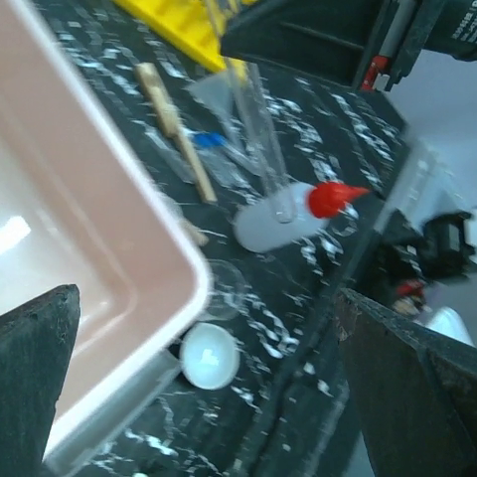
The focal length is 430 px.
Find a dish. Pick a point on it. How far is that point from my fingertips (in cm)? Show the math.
Where the fingertips would meet: pixel (203, 293), depth ~ 14.9 cm
Dish: pixel (210, 356), depth ~ 44.8 cm
Ahead = object depth - fingertip depth = 44.8 - 14.9 = 29.9 cm
Right of the fingertips ~ 0.2 cm
Down from the fingertips ~ 10.1 cm
Total distance = sqrt(ahead**2 + right**2 + down**2) = sqrt(29.9**2 + 0.2**2 + 10.1**2) = 31.6 cm
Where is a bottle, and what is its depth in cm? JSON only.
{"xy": [285, 214], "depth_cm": 44.3}
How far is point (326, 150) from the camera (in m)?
0.65
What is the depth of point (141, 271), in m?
0.37
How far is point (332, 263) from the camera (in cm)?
60.1
